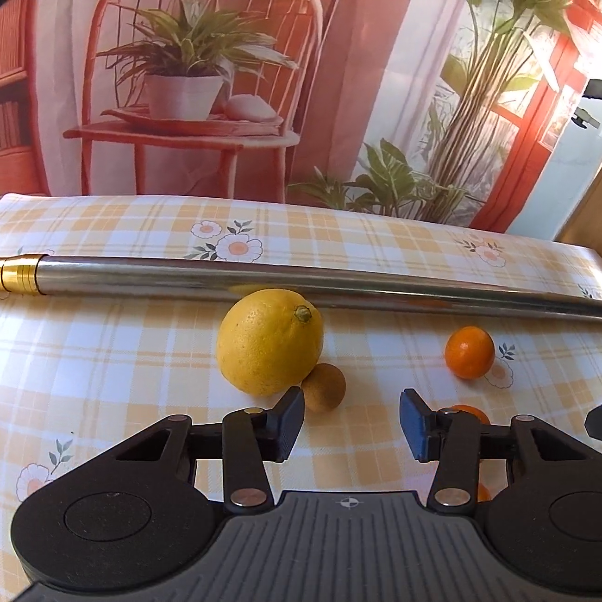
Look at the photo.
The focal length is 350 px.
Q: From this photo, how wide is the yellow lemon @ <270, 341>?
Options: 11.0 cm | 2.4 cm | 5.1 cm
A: 5.1 cm
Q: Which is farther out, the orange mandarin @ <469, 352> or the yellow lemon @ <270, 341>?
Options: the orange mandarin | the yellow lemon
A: the orange mandarin
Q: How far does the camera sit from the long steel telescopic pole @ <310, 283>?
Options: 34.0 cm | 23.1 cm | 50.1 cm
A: 23.1 cm
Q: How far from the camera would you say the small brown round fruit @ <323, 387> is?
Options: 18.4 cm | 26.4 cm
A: 18.4 cm
